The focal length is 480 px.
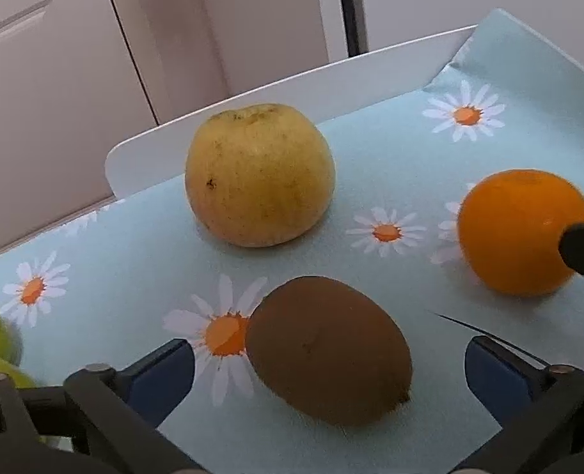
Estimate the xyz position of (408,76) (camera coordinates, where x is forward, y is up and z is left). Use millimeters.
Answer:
(305, 109, -78)

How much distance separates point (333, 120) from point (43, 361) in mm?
226

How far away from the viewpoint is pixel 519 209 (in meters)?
0.167

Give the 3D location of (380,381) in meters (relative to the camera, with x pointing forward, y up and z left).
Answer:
(0.148, -0.047, -0.028)

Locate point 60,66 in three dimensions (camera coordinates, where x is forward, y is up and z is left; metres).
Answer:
(0.984, 0.398, 0.554)

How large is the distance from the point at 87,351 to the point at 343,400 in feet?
0.438

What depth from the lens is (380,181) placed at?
0.258 meters

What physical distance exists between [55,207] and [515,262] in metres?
1.289

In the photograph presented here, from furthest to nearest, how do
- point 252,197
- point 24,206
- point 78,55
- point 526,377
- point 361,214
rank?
point 24,206 → point 78,55 → point 361,214 → point 252,197 → point 526,377

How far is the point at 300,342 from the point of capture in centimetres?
15.6

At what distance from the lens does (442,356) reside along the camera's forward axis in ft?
0.584

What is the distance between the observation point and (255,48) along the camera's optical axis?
0.643m

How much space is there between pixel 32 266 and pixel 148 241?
82 millimetres

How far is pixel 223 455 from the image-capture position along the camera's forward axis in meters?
0.167

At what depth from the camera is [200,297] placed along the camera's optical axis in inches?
8.84

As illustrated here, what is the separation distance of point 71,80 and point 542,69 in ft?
3.494

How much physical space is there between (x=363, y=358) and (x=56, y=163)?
1200mm

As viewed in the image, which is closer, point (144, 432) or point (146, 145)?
point (144, 432)

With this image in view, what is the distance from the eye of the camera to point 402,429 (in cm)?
16.1

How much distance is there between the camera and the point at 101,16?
95.0 cm

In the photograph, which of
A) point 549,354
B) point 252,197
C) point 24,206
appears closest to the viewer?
point 549,354

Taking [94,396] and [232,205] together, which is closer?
[94,396]

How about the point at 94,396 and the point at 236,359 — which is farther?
the point at 236,359
